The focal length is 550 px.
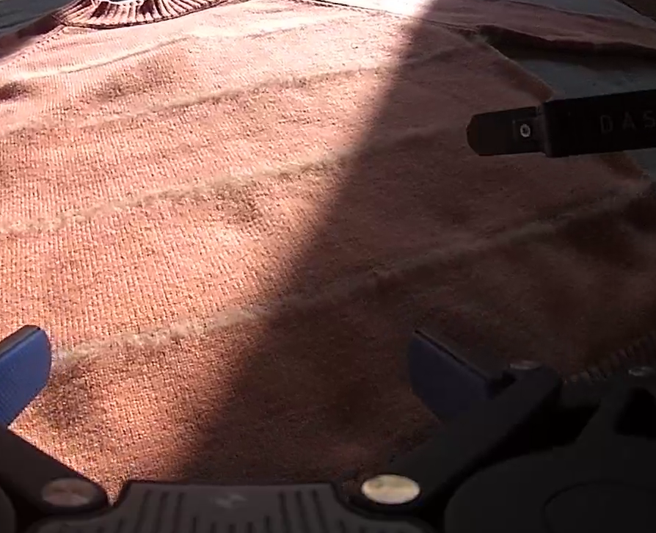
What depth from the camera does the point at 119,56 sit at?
14.62 inches

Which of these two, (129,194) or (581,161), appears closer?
(129,194)

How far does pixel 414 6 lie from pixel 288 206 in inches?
12.62

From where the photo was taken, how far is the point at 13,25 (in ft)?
1.536

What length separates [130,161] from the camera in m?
0.285

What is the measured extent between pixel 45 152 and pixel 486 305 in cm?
25.1

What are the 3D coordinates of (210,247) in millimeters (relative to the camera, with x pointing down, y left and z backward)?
(-8, 53, -245)

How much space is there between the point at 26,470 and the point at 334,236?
202mm

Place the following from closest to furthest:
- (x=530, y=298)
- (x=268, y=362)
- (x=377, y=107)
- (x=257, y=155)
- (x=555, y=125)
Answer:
(x=555, y=125) < (x=268, y=362) < (x=530, y=298) < (x=257, y=155) < (x=377, y=107)

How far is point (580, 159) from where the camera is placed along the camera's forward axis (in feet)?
1.038

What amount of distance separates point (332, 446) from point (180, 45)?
0.313 m

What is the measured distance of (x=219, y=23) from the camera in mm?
416

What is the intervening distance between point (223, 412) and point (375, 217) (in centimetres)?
12.4

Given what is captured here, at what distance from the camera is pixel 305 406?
196mm

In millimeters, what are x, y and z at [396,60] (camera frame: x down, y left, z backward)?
(-151, -55, -386)

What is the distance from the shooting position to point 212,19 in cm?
42.0

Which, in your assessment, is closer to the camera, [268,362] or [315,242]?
[268,362]

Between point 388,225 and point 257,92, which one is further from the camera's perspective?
point 257,92

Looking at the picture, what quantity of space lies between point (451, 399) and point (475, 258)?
14.4cm

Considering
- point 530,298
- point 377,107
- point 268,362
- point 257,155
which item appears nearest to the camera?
point 268,362

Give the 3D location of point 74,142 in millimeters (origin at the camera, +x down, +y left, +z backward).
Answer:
(-72, 150, -294)

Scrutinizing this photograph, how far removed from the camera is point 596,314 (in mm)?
237

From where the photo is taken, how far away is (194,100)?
12.99 inches
